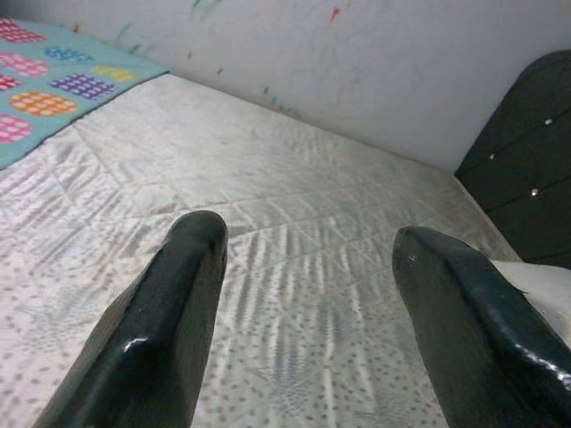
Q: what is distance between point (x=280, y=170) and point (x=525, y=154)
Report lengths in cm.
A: 79.2 cm
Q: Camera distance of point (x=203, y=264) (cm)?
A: 7.6 cm
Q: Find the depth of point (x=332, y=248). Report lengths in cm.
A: 77.1 cm
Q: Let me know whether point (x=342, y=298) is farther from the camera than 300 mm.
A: yes
